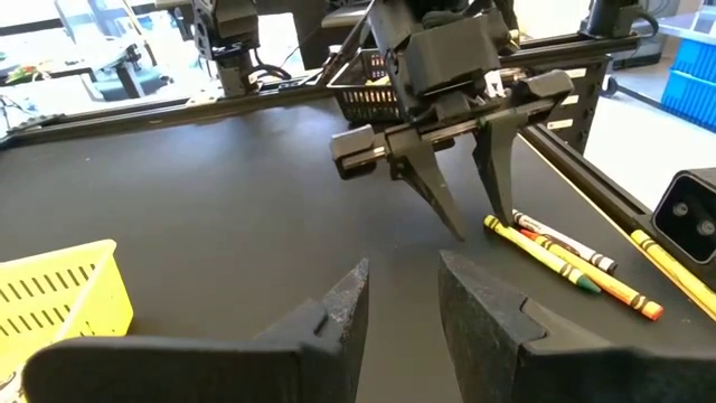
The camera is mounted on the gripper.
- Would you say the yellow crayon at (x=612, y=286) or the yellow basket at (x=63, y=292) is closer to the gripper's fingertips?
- the yellow crayon
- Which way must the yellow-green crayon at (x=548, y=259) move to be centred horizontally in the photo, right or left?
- left
